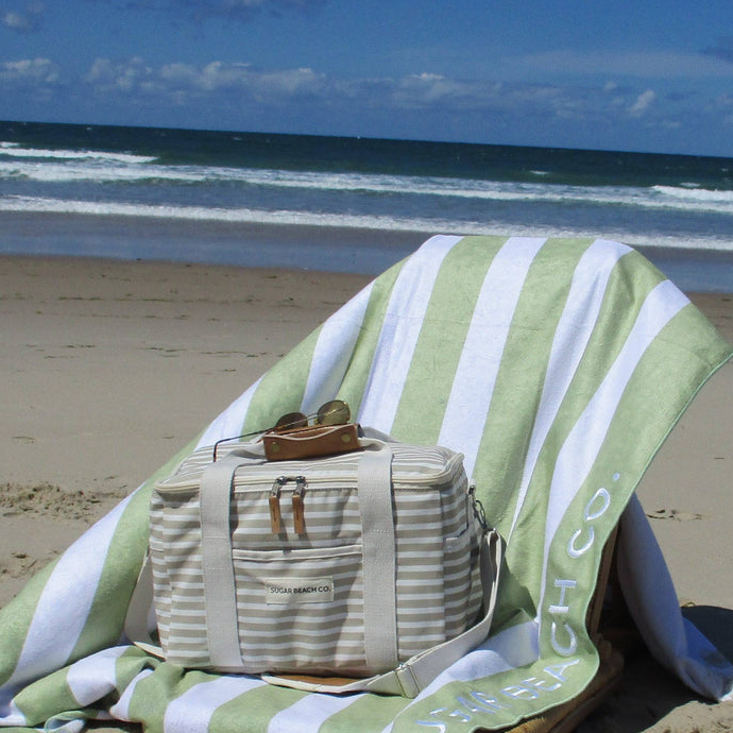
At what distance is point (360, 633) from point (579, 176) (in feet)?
112

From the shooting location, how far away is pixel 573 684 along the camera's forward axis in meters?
2.41

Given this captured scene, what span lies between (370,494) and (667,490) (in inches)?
93.1

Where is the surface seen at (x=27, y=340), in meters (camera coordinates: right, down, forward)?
(-2.28, -0.18, 7.24)

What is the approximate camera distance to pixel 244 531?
94.4 inches

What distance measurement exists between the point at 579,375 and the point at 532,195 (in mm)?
24374

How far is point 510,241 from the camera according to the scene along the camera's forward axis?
9.96 ft

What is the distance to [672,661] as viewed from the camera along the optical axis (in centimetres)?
265

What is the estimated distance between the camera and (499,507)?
2.77 metres

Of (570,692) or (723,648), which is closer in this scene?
(570,692)

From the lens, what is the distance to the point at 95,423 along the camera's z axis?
5.12m

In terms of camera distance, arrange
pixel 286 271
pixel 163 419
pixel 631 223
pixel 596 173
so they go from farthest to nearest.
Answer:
pixel 596 173, pixel 631 223, pixel 286 271, pixel 163 419

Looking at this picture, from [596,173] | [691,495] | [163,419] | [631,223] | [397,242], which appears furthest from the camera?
[596,173]

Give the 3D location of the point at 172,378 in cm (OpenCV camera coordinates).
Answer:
(-112, 7, 621)

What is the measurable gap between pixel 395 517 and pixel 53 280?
8.39m

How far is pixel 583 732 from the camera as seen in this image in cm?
246

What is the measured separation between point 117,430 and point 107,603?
7.84 feet

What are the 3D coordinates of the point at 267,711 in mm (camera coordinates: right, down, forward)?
(-213, 742, 2333)

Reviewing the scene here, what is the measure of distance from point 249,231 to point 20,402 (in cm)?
1087

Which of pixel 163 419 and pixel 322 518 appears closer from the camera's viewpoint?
pixel 322 518

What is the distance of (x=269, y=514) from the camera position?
2.38 metres

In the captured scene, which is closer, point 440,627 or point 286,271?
point 440,627

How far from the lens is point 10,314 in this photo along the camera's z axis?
8.25 metres
